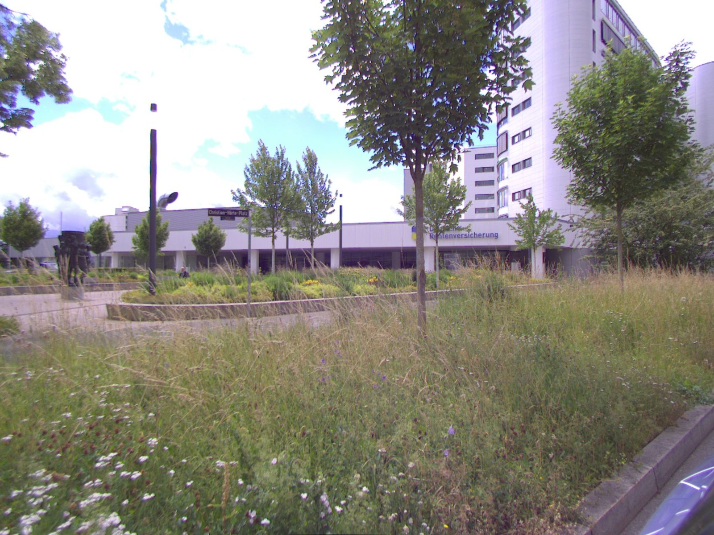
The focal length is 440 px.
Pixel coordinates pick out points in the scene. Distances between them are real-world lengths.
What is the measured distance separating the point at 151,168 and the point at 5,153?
3613mm

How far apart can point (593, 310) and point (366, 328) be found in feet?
12.1

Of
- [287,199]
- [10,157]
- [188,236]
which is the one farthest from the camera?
[188,236]

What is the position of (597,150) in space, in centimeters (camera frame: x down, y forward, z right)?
(-294, 1182, 628)

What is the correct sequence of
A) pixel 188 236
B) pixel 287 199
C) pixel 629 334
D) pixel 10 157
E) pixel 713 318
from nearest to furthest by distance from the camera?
pixel 629 334 → pixel 713 318 → pixel 10 157 → pixel 287 199 → pixel 188 236

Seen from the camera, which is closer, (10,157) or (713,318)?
(713,318)

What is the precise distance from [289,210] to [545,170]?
36.5m

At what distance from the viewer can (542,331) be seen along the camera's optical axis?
6.62 metres

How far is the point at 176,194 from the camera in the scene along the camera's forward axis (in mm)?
64945

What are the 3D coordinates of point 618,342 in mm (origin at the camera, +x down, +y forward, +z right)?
(1016, 6392, 3658)

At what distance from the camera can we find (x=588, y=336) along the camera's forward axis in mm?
6042

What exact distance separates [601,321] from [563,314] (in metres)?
0.75

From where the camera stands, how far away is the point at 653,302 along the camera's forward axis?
25.9 ft

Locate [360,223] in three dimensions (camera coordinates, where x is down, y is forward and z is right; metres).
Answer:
(-4.32, 45.02, 0.36)

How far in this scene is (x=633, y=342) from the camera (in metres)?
6.66

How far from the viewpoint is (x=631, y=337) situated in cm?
656

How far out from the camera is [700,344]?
680 centimetres

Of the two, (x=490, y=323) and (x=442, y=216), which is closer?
(x=490, y=323)

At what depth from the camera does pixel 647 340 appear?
6.68m

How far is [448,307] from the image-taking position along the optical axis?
8822 mm

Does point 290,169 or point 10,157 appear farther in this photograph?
point 290,169

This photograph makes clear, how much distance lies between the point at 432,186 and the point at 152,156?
41.5 feet

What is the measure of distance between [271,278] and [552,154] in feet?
32.9
